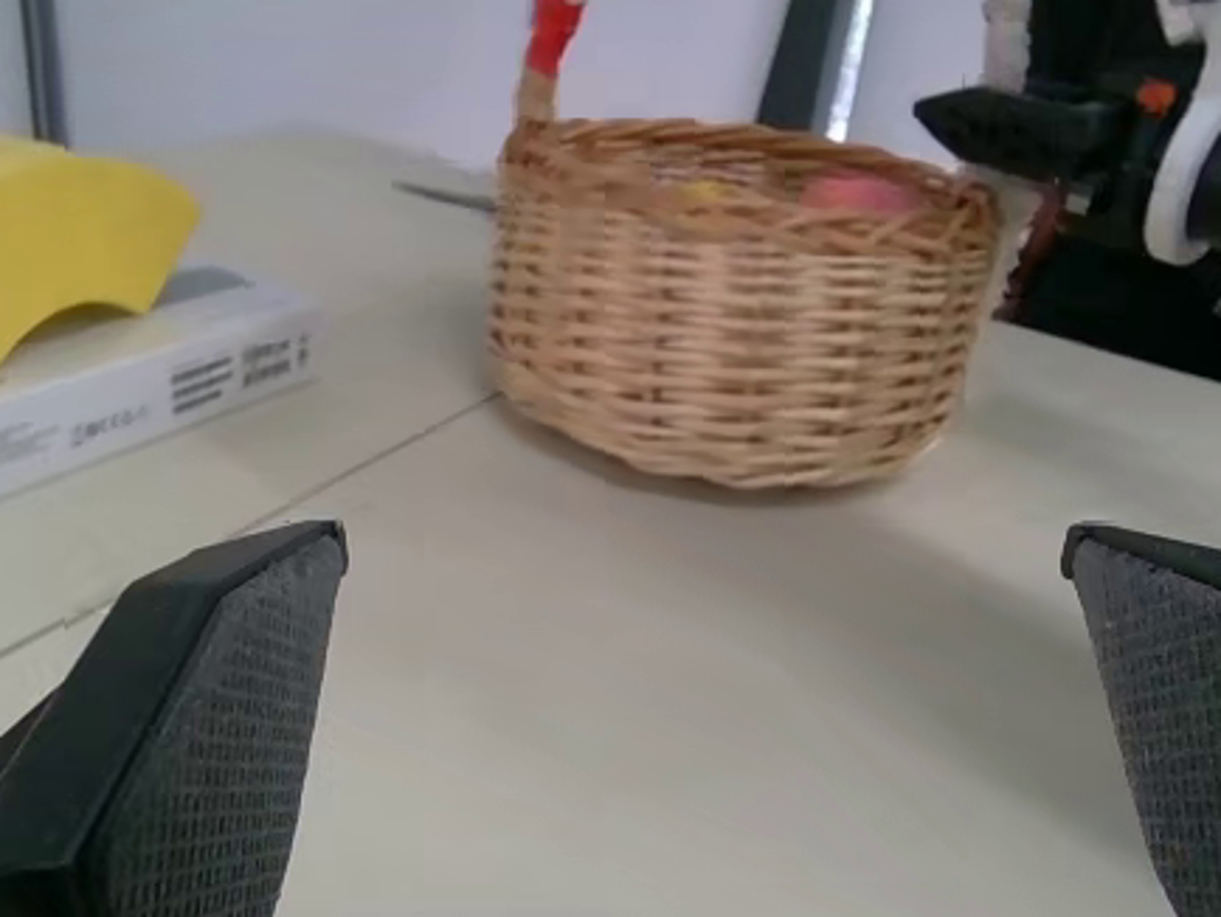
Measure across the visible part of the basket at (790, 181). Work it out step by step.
True span ≈ 19.0 cm
Edges: (519, 84), (1006, 260)
Apparent span = √((1006 − 519)² + (260 − 84)²) = 518 px
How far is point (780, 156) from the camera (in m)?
0.52
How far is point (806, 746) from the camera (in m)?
0.29
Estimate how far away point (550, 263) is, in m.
0.39
